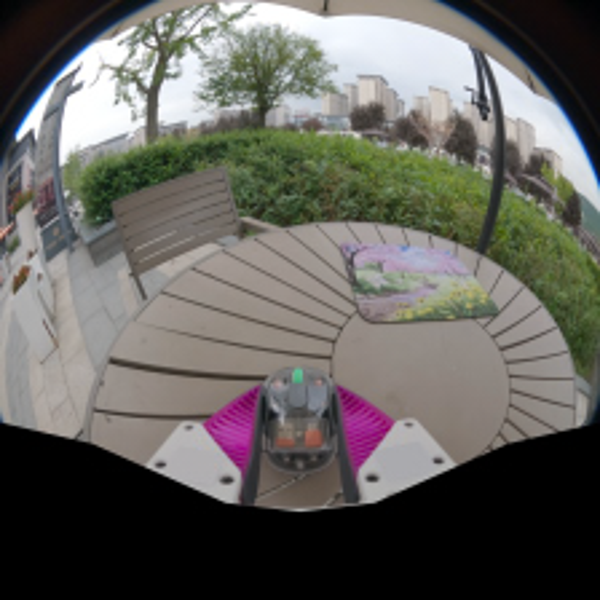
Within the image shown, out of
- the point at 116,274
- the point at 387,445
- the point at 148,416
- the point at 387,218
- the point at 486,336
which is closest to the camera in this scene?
the point at 387,445

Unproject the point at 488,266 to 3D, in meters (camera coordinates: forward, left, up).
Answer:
(0.422, -0.454, 0.079)

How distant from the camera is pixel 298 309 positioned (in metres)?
0.308

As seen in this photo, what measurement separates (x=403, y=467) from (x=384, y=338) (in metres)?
0.216

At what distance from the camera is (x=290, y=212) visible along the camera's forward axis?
207.9 cm

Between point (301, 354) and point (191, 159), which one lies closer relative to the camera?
point (301, 354)

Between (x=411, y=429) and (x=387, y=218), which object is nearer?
(x=411, y=429)

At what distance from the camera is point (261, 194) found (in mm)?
2166

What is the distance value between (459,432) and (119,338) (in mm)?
431

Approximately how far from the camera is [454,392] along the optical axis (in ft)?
0.665

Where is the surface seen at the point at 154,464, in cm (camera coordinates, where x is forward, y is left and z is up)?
(5.8, 5.7, -6.4)

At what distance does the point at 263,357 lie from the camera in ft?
0.813

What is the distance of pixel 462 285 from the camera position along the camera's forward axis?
0.351 metres

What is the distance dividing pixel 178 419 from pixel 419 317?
315 millimetres

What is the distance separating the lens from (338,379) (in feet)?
0.749

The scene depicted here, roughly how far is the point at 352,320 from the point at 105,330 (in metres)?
1.805

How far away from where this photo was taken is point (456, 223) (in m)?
1.263

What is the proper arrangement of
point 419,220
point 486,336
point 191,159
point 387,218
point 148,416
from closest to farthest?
1. point 148,416
2. point 486,336
3. point 419,220
4. point 387,218
5. point 191,159

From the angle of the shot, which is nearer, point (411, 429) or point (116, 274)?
point (411, 429)

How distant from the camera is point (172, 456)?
0.066m

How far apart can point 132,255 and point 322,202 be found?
1.602 meters

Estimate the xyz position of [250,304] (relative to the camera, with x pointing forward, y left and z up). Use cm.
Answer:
(31.7, 6.8, -0.7)

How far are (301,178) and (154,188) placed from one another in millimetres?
1579
